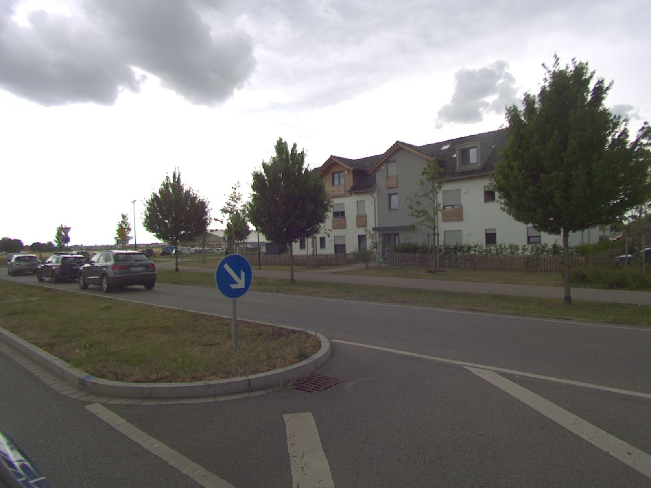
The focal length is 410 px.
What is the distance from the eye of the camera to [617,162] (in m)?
10.1

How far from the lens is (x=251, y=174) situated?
2037 centimetres

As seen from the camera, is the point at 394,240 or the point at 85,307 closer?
the point at 85,307

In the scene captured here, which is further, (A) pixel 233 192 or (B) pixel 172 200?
(A) pixel 233 192

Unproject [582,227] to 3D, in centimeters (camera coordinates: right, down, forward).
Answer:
(734, -44, 1162)

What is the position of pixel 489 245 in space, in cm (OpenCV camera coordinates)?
(962, 5, 2382)

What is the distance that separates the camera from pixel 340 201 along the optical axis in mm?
36499

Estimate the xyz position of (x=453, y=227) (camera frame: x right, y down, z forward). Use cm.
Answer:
(927, -118, 2934)

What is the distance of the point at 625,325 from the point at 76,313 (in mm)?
11297

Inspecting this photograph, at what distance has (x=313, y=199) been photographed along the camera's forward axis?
19.4 meters

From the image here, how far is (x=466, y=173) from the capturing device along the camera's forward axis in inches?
1112

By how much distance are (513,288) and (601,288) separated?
3.00 meters

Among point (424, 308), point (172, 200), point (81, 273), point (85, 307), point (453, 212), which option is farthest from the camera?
point (453, 212)

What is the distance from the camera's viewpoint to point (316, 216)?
19511 millimetres

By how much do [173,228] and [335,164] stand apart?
15.5 meters

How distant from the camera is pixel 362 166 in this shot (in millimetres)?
36320

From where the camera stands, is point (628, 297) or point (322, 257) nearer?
point (628, 297)

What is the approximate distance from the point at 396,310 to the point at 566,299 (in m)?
7.32

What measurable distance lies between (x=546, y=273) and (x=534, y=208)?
11.2 m

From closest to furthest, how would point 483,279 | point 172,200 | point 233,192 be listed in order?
point 483,279, point 172,200, point 233,192

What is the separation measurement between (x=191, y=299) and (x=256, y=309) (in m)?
3.13

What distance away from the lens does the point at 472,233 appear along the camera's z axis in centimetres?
2837

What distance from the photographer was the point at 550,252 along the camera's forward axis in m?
25.2
